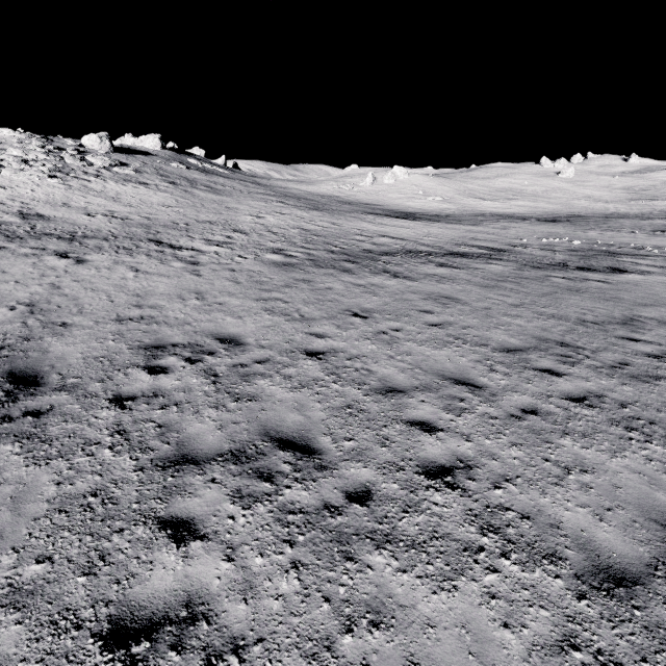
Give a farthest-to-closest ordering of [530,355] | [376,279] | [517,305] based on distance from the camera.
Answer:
1. [376,279]
2. [517,305]
3. [530,355]

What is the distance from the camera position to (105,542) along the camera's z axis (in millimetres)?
3980

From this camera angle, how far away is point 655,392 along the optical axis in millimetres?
7406

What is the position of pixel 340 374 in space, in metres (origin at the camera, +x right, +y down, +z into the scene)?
(0.18, 0.93, 7.54)

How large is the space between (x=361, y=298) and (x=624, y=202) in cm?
7778

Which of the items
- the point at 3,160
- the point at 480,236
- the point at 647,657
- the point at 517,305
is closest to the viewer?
the point at 647,657

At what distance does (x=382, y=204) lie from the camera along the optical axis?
175ft

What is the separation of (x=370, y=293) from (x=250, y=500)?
9186 mm

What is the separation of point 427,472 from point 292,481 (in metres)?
2.05

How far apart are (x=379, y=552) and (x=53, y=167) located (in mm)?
41662

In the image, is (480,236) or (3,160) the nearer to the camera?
(480,236)

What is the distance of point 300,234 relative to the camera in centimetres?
2225

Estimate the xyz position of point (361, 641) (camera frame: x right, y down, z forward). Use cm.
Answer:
(28, 301, 325)

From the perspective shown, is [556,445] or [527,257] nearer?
[556,445]

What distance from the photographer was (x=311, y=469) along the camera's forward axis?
509 cm

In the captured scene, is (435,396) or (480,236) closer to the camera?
(435,396)

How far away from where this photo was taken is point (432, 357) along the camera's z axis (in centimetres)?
841

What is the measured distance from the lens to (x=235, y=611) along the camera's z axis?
3428 millimetres

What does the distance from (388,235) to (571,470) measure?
68.6 feet

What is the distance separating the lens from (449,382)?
7.42 metres

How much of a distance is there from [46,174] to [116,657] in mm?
37305

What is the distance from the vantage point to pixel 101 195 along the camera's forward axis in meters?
27.5

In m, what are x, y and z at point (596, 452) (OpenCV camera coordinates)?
(4.51, 2.04, 5.69)
